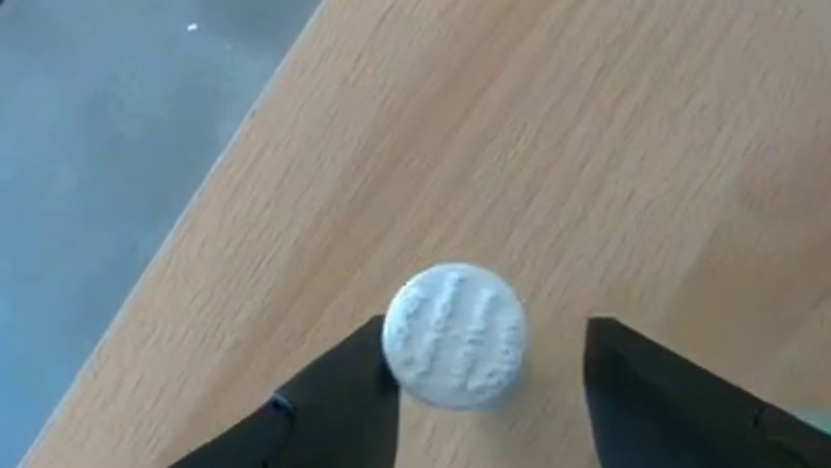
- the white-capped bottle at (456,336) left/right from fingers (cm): left by 0.8
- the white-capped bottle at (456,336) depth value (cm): 8.1
